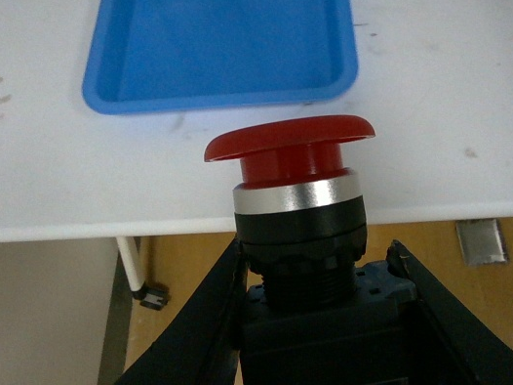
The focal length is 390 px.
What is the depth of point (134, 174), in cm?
36.4
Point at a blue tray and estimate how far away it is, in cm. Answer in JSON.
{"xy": [220, 33], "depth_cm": 42.2}
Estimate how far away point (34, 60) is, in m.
0.44
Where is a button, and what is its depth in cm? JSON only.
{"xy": [292, 172], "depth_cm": 8.0}
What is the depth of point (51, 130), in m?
0.40
